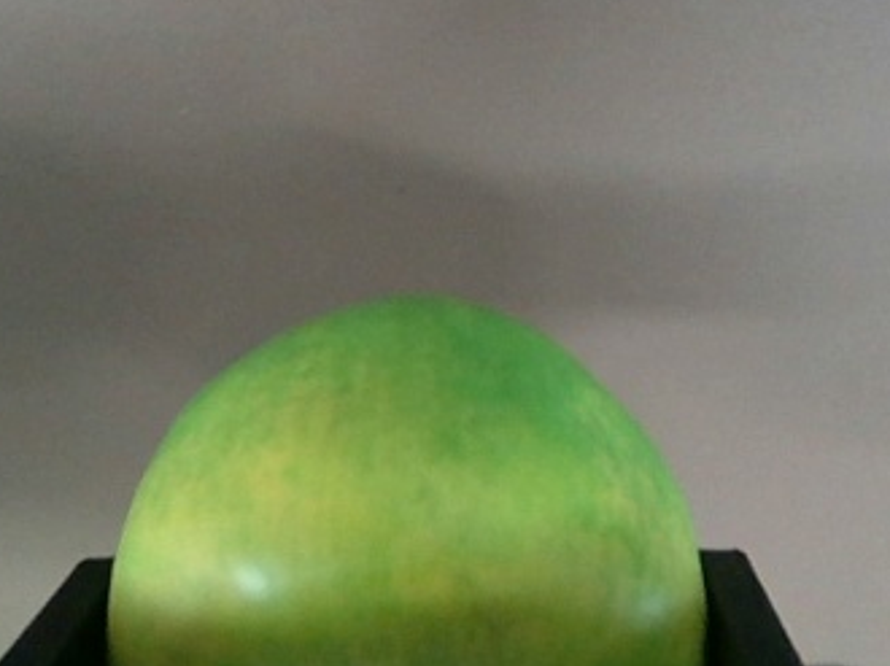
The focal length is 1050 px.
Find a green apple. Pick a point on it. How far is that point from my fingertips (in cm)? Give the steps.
Where the fingertips would meet: pixel (415, 580), depth ≈ 16.4 cm
Green apple: pixel (408, 594), depth ≈ 11.4 cm
Ahead = object depth - fingertip depth = 11.4 - 16.4 = -5.0 cm
Right of the fingertips ≈ 0.3 cm
Down from the fingertips ≈ -1.7 cm
Distance = √(ahead² + right² + down²) = √((-5.0)² + 0.3² + (-1.7)²) = 5.3 cm
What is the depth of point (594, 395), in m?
0.140
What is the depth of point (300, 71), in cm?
23.3
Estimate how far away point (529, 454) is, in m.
0.123
